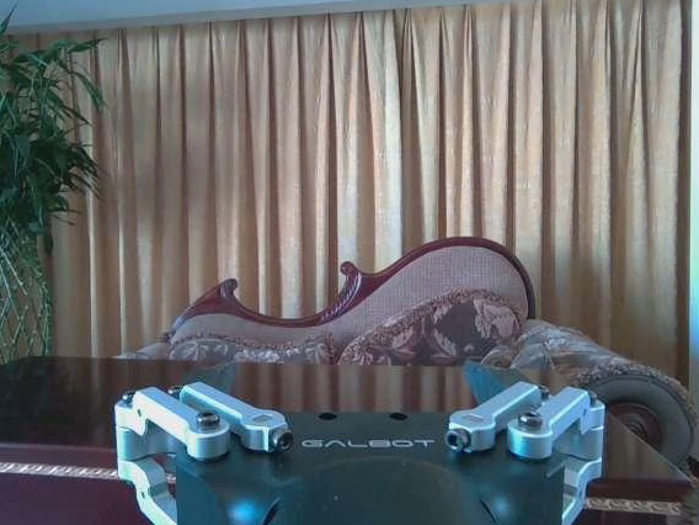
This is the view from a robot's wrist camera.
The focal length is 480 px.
(1) How far is point (538, 148) from where the picture was taken in centimeters? A rough figure will do. Number only.
Solution: 264
(2) Estimate depth: point (69, 247). Use centimeters. A rough figure will do. Number only.
Solution: 286
(3) Please report the distance between the lens and point (3, 401). Use centimeters. A rough figure will do. Number only.
Solution: 79
(4) How far does the camera sit from point (513, 229) in centimeters? A rough figure will do. Number only.
Solution: 270
(5) Using depth, how far is point (69, 247) from point (513, 229) in centimeters? A rough figure will do. Number only.
Solution: 263
(6) Please report the distance between the lens and point (147, 308). Use centimeters. A rough figure will do. Number only.
Solution: 286
(7) Not the pixel distance, the real one: how far is point (147, 308) from point (3, 401) in centimeters? A rough figure will do. Number only.
Solution: 217
(8) Could you tell me how far apart point (538, 148) and point (351, 234) really are in centimeters? A rough figure will do. Number only.
Solution: 112
